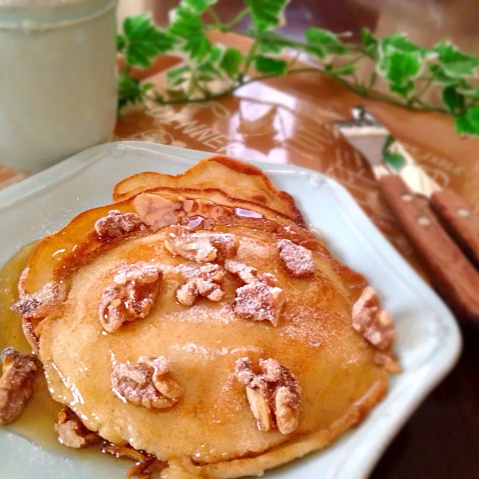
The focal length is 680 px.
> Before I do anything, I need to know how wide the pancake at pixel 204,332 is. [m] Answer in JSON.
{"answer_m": 0.136}
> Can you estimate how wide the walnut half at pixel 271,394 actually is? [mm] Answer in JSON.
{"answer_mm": 18}
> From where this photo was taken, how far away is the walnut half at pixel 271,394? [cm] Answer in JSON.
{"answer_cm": 23.1}
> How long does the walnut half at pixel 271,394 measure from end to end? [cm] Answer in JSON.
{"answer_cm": 3.0}
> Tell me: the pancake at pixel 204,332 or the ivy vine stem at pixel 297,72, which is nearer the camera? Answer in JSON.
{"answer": "pancake"}
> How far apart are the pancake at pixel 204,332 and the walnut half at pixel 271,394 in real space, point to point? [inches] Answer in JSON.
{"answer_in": 1.3}
